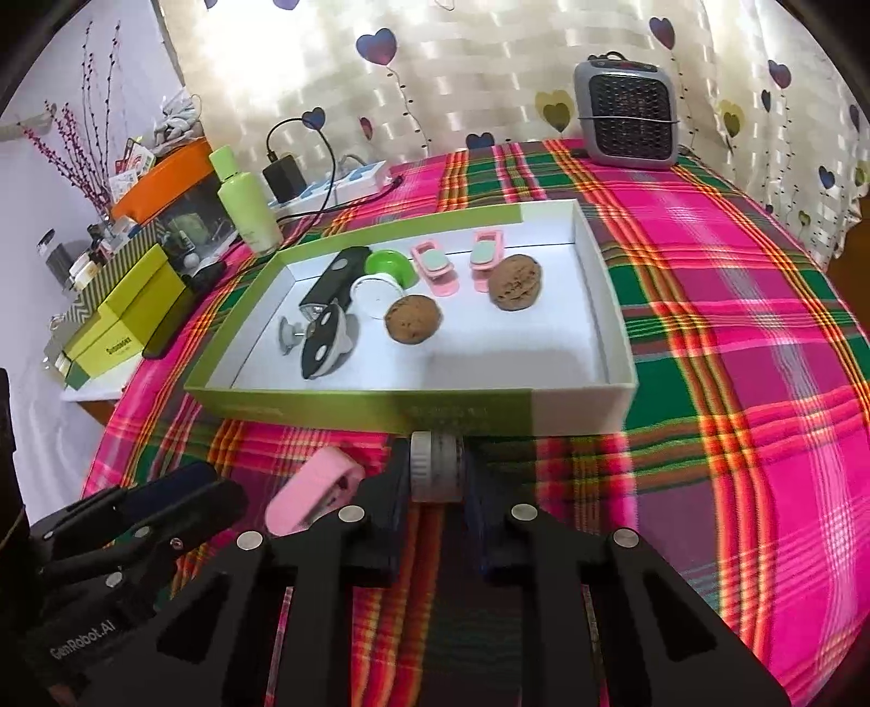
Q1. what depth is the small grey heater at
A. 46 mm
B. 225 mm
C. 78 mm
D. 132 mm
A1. B

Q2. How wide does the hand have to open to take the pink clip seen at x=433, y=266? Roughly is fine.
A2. 19 mm

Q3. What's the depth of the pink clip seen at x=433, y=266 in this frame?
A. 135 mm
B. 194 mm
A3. B

